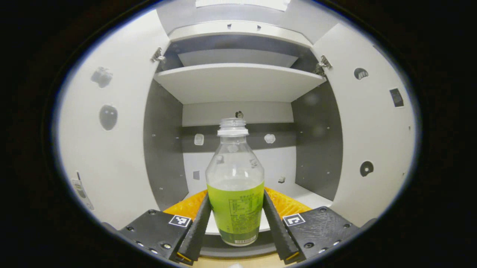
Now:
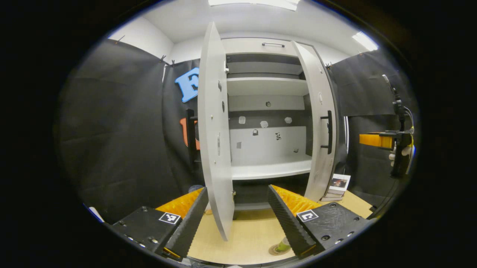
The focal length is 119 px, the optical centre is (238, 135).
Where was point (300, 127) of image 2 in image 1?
[287, 148]
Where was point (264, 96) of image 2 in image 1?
[234, 104]
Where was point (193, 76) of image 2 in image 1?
hidden
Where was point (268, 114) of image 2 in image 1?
hidden
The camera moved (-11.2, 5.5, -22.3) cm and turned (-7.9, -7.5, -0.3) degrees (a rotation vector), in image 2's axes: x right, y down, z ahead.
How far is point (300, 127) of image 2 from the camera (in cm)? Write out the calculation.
Match in image 1: (287, 148)
Lens distortion: too large to triangulate
Depth ≈ 66.1 cm
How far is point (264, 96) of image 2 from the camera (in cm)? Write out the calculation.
Match in image 1: (234, 104)
Lens distortion: too large to triangulate
Depth ≈ 64.8 cm
